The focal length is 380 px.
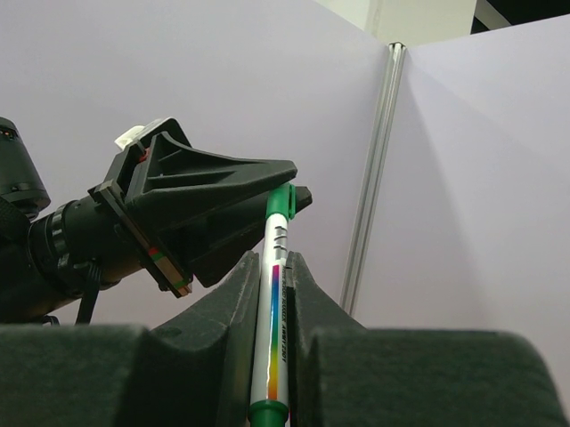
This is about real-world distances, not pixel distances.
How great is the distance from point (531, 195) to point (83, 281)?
68.6 cm

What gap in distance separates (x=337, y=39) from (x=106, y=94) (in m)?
0.481

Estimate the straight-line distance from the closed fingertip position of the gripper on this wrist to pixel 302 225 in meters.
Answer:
0.680

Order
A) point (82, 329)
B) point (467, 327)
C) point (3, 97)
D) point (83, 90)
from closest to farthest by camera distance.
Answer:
point (82, 329) → point (3, 97) → point (83, 90) → point (467, 327)

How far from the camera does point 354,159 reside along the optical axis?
0.883 metres

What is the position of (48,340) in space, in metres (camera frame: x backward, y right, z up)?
(-0.034, -0.021, -0.011)

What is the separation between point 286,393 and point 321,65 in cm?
78.8

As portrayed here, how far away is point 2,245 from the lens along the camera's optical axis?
223mm

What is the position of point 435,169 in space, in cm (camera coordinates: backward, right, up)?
(-79.0, 31.3, 9.2)

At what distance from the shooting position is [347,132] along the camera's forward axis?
858 mm

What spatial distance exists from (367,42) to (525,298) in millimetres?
611

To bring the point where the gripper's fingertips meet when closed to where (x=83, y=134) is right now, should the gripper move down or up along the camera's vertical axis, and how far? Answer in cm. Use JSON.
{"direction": "up", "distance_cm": 13.6}

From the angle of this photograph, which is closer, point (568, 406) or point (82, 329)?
point (82, 329)

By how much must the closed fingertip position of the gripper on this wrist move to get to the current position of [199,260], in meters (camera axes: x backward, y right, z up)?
(-0.066, -0.044, -0.008)

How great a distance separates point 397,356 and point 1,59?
64.2 centimetres

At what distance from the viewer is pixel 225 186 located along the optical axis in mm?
192

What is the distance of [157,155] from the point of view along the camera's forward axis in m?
0.237

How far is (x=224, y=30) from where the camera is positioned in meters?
0.663

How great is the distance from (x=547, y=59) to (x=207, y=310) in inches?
30.33

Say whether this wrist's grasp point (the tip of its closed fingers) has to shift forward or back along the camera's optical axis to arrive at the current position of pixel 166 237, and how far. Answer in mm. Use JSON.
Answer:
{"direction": "forward", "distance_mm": 54}

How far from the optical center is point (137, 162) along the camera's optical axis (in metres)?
0.248

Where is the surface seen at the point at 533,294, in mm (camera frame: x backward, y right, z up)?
(-632, 416, -135)

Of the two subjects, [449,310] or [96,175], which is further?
[449,310]

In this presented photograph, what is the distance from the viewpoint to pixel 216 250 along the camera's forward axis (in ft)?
0.706

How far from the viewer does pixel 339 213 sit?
88.4 cm

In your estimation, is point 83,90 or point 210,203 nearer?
point 210,203

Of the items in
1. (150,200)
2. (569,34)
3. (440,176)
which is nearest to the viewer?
(150,200)
